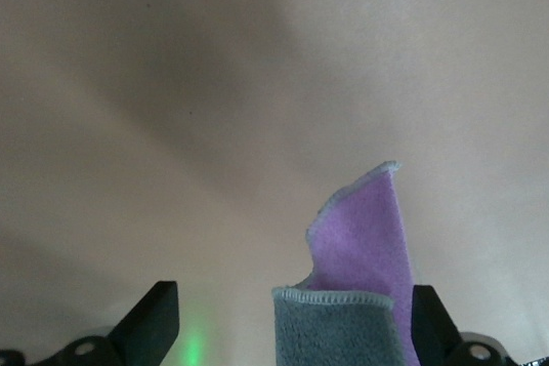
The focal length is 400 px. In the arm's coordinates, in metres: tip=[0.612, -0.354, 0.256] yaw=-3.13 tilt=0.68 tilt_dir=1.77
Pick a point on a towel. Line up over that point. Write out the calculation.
Towel: at (343, 326)
Going straight down, the gripper lands at: (260, 31)
Offset right in the image ≈ 0.019 m
Offset up in the image ≈ -0.016 m
Image right, in the arm's axes = (cos(yaw), sin(yaw)) = (cos(-3.13), sin(-3.13)) = (-1.000, -0.012)
Image up, in the arm's axes = (-sin(yaw), cos(yaw)) = (0.012, -1.000)
Move = offset right * image right + offset up * image up = 0.019 * (-1.000, -0.012) + (-0.016) * (0.012, -1.000) = (-0.019, 0.016) m
Goal = tip + move = (0.612, -0.354) + (-0.019, 0.016) = (0.593, -0.338) m
Length of the move = sqrt((-0.019)^2 + 0.016^2) = 0.025 m
Lined up already (within 0.02 m)? 0.025 >= 0.02, so no
